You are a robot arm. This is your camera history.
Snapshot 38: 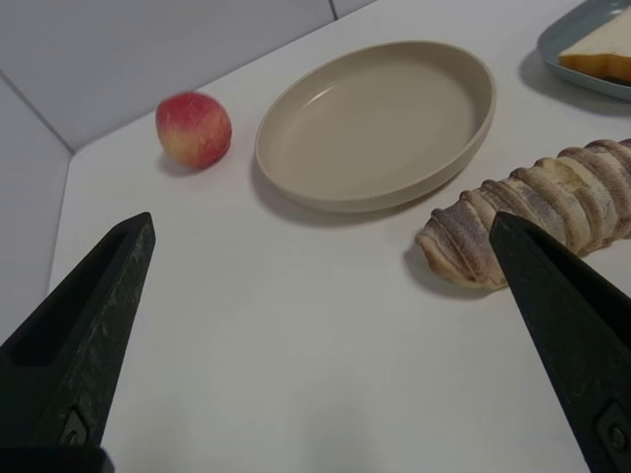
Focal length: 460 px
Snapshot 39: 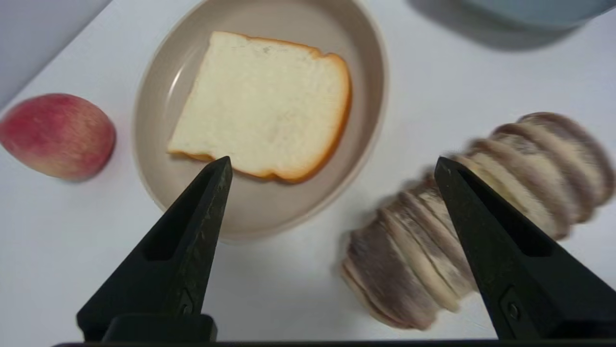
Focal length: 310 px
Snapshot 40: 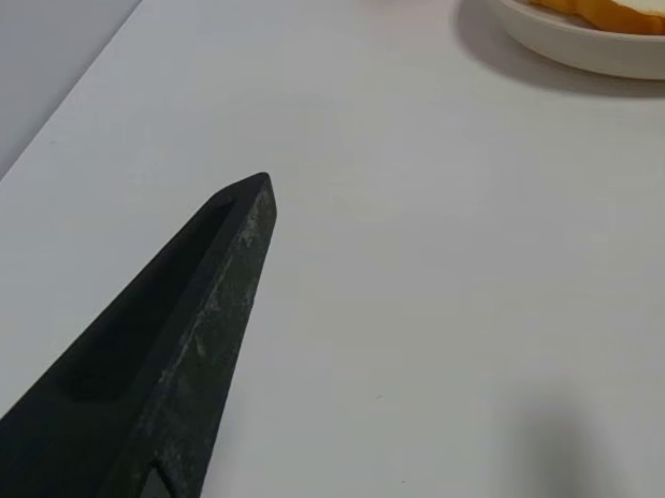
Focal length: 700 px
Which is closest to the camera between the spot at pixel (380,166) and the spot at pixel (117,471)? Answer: spot at pixel (117,471)
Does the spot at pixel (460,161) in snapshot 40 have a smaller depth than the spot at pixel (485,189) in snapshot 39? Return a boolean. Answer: false
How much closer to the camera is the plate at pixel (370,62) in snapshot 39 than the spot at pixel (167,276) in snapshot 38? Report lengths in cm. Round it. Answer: 18
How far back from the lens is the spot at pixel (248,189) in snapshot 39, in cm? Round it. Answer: 24
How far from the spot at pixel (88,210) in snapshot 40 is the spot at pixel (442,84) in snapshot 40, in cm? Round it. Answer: 18
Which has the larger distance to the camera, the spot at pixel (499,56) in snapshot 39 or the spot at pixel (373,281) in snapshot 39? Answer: spot at pixel (499,56) in snapshot 39
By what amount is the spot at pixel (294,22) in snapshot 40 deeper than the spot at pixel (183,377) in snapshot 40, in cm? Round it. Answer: 36
